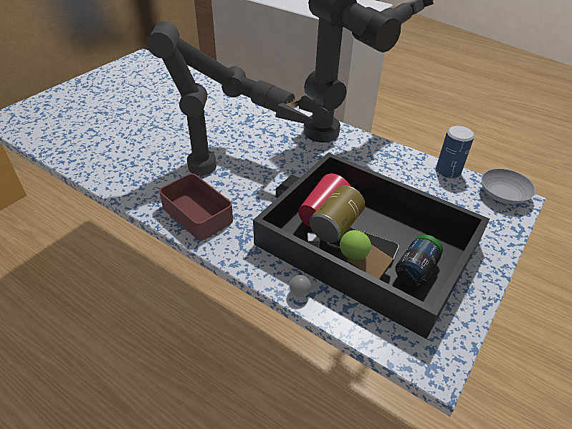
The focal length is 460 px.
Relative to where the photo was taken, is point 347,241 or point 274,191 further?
point 274,191

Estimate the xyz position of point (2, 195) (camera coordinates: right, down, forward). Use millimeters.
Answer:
(-1431, -98, 2306)

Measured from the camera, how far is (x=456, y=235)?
3.359ft

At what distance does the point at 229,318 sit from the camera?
1.89 m

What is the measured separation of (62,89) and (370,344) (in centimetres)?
126.9

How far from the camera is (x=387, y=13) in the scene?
108.8 cm

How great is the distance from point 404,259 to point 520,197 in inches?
17.13

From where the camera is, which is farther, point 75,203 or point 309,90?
point 75,203

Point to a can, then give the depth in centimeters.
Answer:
(454,152), 112.7 centimeters

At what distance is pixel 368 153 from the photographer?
4.127 ft

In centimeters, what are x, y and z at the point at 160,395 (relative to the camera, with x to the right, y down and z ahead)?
(-45.0, 65.2, 164.4)

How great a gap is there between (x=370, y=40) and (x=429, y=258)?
53.2cm

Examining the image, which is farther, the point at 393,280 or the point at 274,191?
the point at 274,191

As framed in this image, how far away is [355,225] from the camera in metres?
1.04

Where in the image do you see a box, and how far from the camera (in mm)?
(373, 263), 919 mm

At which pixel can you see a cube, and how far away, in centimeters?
[313,239], 97.4 centimeters

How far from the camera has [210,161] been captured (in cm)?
115.8

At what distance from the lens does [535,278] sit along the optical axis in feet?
6.82

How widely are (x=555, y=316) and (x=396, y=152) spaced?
122.3 cm

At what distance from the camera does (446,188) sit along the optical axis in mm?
1154
